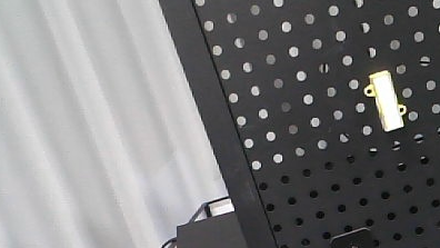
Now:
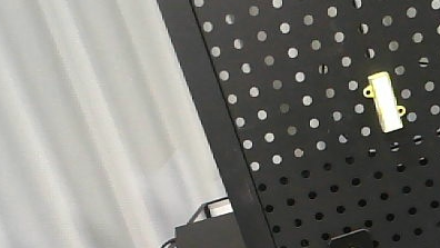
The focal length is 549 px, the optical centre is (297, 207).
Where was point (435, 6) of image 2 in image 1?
[436, 5]
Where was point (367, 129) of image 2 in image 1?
[368, 128]
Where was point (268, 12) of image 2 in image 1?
[269, 11]
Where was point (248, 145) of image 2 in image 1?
[249, 144]
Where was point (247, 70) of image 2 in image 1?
[248, 69]
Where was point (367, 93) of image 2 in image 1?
[368, 92]
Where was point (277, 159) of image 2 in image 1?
[278, 158]
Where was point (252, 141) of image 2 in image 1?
[253, 140]
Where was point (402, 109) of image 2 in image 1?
[403, 108]
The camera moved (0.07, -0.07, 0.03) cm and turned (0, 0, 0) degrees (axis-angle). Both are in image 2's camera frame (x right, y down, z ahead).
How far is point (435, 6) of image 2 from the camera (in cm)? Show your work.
Same point in image 1: (436, 5)
Lens distortion: small
Corrected for the turn = (436, 5) rotated by (0, 0, 0) degrees = (436, 5)
Parallax in x = 436 - 435 = 1 px, too small to triangulate
Estimated depth: about 34.9 cm
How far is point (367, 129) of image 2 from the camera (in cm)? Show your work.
Same point in image 1: (368, 128)
Lens distortion: small
Corrected for the turn = (368, 128) rotated by (0, 0, 0) degrees = (368, 128)
Parallax in x = 368 - 367 = 1 px, too small to triangulate
Estimated depth: about 37.1 cm
